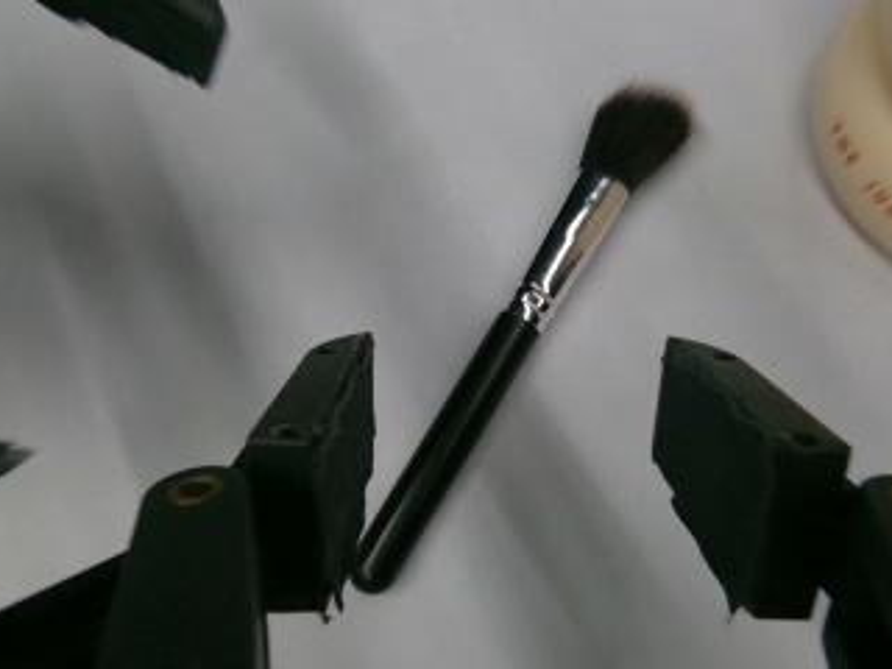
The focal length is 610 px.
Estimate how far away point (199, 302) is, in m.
0.17
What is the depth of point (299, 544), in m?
0.07
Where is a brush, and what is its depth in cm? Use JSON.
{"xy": [639, 132], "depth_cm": 16.5}
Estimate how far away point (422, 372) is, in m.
0.16
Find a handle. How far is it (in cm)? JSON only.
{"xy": [458, 425], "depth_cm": 14.8}
